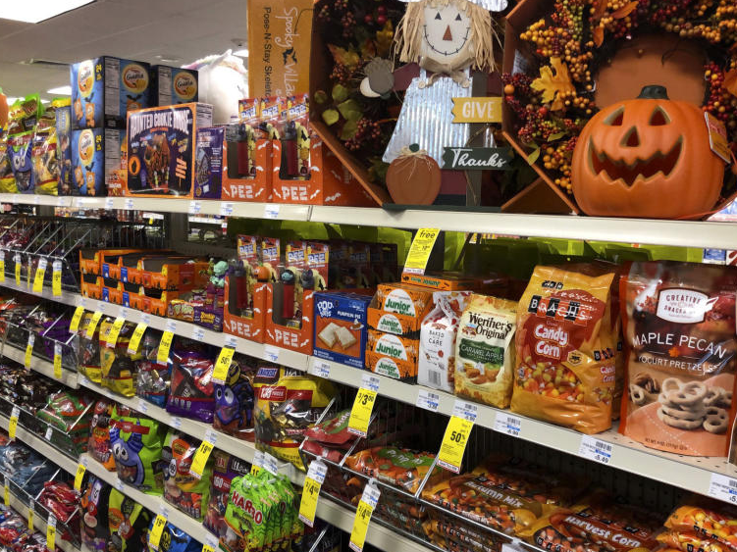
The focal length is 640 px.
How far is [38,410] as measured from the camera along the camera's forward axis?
10.7 feet

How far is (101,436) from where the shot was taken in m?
2.78

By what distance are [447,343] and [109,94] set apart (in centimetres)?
199

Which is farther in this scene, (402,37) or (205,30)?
(205,30)

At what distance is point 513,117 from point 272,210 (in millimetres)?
797

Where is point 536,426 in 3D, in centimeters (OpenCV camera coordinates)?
(35, 31, 131)

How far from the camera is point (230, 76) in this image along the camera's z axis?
2.58 metres

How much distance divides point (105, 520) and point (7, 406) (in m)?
1.18

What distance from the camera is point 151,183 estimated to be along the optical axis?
241 centimetres

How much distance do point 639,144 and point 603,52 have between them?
31 centimetres

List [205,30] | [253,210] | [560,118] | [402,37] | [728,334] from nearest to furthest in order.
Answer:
[728,334], [560,118], [402,37], [253,210], [205,30]

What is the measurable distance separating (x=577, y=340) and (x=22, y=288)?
2.90 meters

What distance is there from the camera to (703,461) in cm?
111

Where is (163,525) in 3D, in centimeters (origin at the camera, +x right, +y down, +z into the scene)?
(-76, 93, 239)

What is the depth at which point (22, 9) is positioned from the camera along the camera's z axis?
23.0 ft

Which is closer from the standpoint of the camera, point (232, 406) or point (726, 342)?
point (726, 342)

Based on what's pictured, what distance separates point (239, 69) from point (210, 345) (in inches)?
44.9

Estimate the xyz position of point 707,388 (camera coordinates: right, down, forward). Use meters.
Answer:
(0.61, 0.20, 1.13)

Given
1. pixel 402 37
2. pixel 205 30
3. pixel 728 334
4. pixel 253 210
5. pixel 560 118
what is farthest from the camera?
pixel 205 30

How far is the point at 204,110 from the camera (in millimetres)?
2256

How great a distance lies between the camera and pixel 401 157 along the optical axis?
157cm

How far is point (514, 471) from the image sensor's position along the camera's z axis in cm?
170
